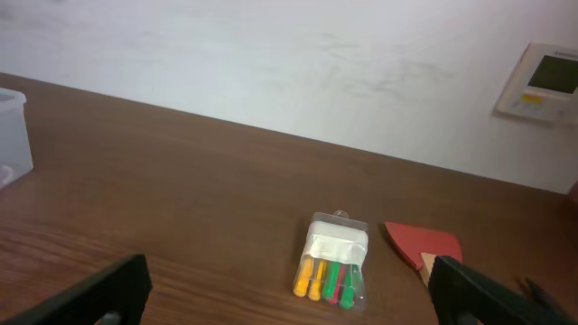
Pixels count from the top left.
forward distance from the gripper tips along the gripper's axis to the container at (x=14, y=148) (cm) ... 24.3
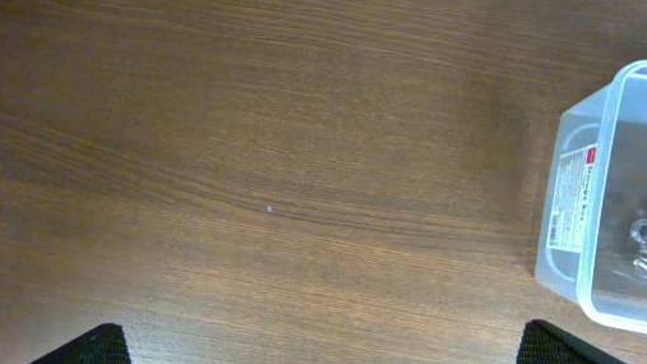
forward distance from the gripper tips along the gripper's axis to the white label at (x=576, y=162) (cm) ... 23.0
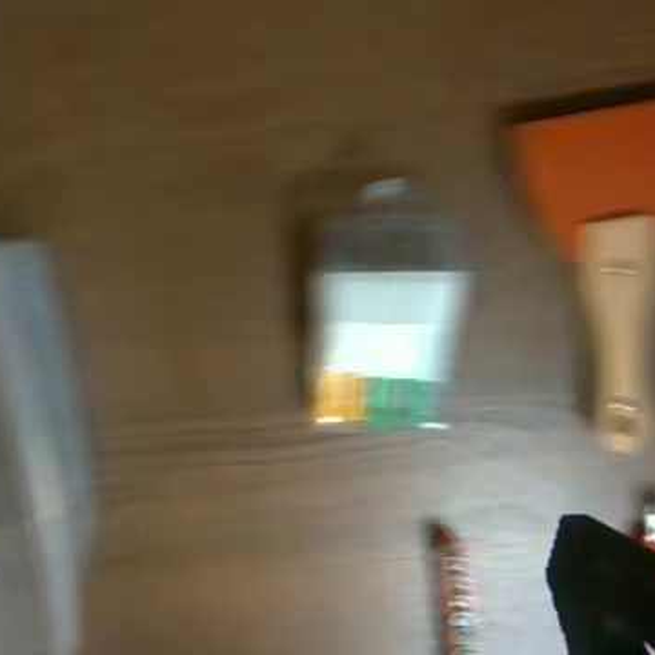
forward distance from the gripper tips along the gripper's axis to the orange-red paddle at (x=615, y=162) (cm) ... 23.3
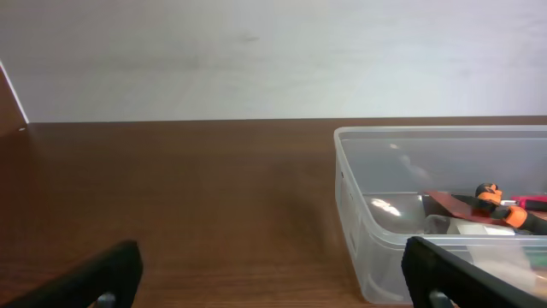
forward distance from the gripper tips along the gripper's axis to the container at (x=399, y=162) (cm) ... 25.4
